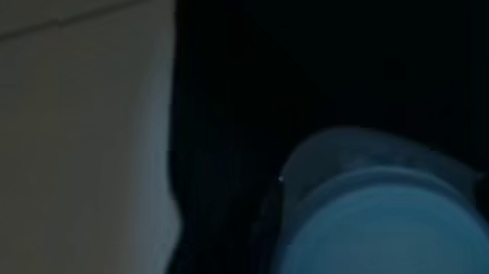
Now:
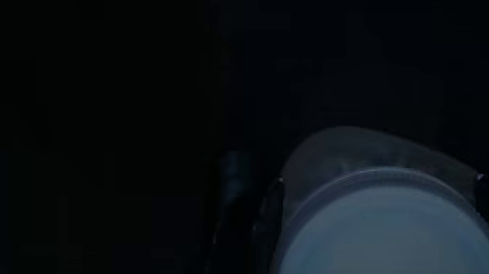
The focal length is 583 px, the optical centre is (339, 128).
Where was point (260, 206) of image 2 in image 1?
on the gripper
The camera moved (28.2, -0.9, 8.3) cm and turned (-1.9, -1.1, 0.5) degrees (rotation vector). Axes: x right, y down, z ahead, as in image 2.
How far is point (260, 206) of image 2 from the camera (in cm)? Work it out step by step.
Match in image 1: it moves with the camera, so can't triangulate
Depth ≈ 8.9 cm
